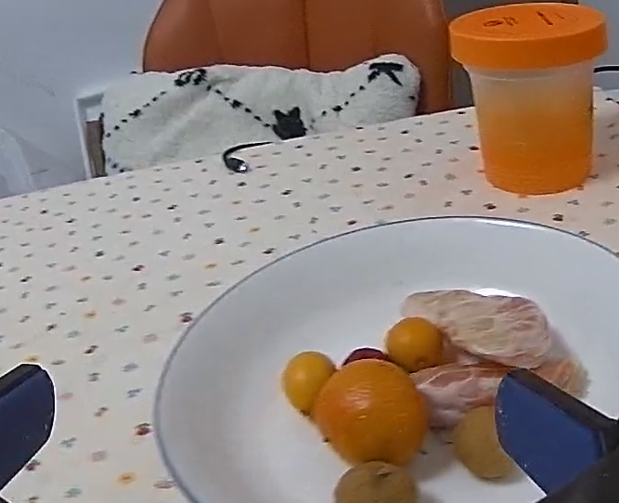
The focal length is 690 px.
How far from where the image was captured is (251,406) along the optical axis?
29.2 centimetres

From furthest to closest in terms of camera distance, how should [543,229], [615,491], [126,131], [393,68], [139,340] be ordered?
[126,131] > [393,68] > [139,340] > [543,229] > [615,491]

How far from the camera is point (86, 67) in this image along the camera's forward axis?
1.733 m

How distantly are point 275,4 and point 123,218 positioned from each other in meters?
0.583

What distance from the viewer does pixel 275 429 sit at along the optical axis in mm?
285

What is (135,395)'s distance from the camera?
1.077 feet

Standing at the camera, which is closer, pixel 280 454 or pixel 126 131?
pixel 280 454

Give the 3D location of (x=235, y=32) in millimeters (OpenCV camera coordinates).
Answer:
(-110, -328, 999)

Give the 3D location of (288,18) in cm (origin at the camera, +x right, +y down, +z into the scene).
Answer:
(-3.0, -34.4, 98.6)

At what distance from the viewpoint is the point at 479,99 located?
1.395 ft

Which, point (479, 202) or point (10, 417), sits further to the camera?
point (479, 202)

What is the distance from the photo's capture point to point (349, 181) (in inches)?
19.51

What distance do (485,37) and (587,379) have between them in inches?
8.44

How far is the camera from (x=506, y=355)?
0.247 m

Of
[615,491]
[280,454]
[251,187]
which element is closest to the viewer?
[615,491]

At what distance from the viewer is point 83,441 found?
305mm

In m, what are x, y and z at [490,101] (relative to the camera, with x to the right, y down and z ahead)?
(0.112, -0.091, 0.412)

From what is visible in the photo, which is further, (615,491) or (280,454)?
(280,454)

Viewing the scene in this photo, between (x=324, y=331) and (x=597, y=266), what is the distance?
0.425 ft

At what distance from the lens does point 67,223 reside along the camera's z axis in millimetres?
530

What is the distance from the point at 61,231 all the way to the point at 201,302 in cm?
18.7

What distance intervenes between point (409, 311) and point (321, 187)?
0.198 m

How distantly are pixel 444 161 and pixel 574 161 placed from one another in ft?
0.337
